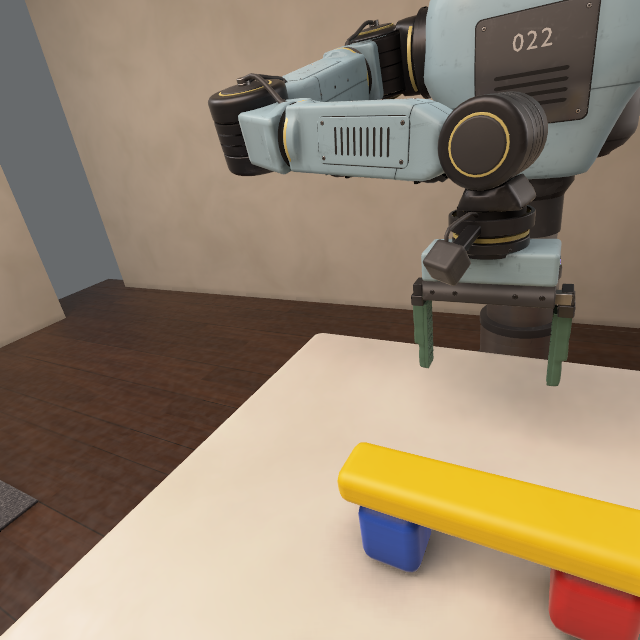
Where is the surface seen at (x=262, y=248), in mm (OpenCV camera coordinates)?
(-400, -497, 2946)

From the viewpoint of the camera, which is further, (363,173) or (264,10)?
(264,10)

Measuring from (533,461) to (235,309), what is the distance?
271.5cm

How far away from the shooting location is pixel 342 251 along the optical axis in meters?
2.66

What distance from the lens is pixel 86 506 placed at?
59.07 inches

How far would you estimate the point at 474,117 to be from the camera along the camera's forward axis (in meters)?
0.31

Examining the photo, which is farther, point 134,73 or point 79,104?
point 79,104

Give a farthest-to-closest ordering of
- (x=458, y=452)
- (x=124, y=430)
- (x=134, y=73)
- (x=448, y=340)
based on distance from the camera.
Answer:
(x=134, y=73), (x=448, y=340), (x=124, y=430), (x=458, y=452)

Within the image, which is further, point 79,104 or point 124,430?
point 79,104

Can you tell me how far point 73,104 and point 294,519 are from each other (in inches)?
150.07

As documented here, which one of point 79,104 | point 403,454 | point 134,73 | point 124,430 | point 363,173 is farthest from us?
point 79,104

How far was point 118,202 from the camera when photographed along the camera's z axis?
3441 mm

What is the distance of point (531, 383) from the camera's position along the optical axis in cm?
54.4

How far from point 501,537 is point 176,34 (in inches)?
121.89

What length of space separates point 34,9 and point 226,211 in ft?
6.47

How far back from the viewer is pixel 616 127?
680 mm

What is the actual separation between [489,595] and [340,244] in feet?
7.93

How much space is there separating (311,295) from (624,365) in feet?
5.88

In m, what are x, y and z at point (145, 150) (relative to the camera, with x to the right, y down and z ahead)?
(-1.262, -1.226, 3.063)

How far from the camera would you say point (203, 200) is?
3.01 m

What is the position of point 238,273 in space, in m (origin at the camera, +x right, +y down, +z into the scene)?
(-0.607, -0.346, 3.155)

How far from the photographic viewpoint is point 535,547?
0.27 meters

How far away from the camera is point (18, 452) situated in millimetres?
1841
